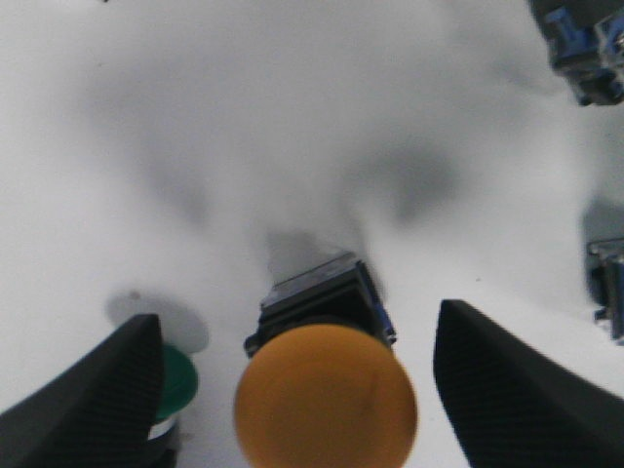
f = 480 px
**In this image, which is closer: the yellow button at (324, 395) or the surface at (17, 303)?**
the yellow button at (324, 395)

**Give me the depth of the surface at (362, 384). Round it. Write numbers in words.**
four inches

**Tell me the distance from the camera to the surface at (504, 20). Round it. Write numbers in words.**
six inches

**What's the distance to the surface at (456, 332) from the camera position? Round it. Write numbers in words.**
four inches

